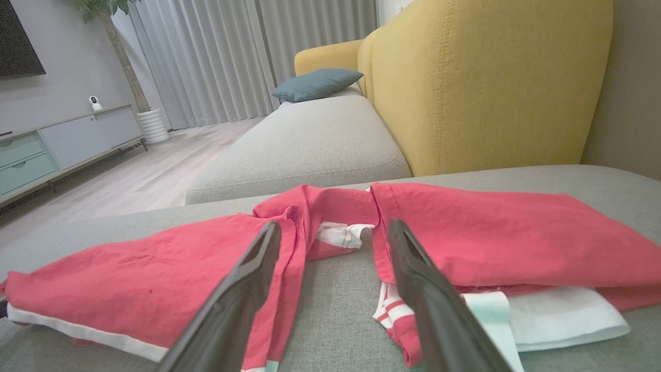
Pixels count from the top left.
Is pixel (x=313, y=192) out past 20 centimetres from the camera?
Yes
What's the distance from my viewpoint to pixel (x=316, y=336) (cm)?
Pixel (x=316, y=336) sits about 17.9 centimetres away.
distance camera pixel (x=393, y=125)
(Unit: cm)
It's 83.5 centimetres away.
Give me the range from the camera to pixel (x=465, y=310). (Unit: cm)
Somewhere near 6.5 centimetres.
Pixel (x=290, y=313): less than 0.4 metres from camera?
Yes
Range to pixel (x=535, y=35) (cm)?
41.7 centimetres, roughly.
